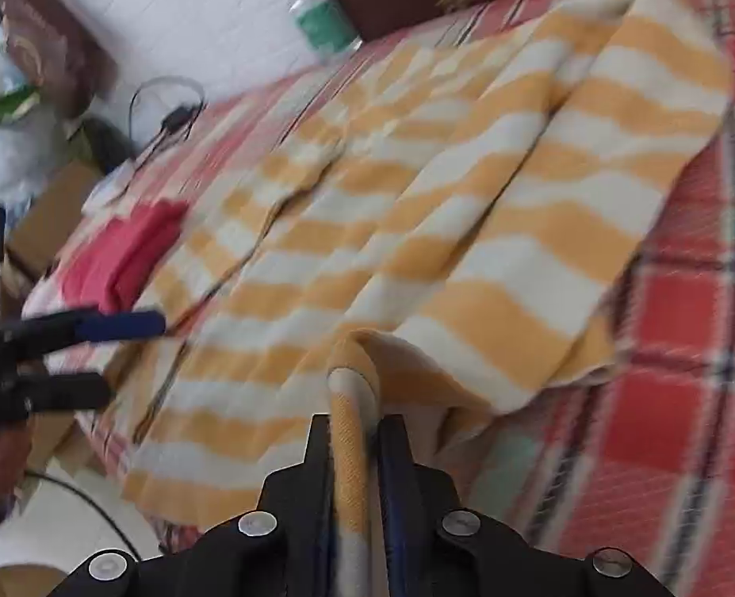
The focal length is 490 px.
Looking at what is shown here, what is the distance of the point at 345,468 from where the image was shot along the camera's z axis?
0.095m

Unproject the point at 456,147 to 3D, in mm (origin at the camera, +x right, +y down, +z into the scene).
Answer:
(50, -84, 262)

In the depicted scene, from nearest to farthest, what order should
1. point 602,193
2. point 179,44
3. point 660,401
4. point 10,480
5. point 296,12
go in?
point 660,401, point 602,193, point 10,480, point 296,12, point 179,44

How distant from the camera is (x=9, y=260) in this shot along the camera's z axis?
1.097 m

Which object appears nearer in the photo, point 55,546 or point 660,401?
point 660,401

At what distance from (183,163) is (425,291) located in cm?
65.5

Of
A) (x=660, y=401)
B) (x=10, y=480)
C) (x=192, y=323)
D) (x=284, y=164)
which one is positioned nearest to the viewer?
(x=660, y=401)

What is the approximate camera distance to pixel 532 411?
171 millimetres

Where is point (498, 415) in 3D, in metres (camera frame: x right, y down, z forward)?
(0.046, 0.041, 0.165)

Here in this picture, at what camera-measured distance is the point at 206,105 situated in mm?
974

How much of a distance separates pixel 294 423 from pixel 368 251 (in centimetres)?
9.9

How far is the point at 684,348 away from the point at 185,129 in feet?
3.351

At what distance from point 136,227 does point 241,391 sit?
34.7 centimetres

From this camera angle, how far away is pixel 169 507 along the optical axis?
0.768 feet

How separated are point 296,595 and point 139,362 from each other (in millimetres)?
362

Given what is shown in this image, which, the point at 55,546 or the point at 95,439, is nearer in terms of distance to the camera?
the point at 95,439

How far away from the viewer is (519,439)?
6.58 inches

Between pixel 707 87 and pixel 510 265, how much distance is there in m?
0.164

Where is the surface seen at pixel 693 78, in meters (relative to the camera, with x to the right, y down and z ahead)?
(0.179, -0.120, 0.204)

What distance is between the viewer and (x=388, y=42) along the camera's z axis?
56.9 centimetres

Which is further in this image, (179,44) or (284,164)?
(179,44)

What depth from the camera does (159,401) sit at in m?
0.326

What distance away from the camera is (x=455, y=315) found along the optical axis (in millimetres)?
188
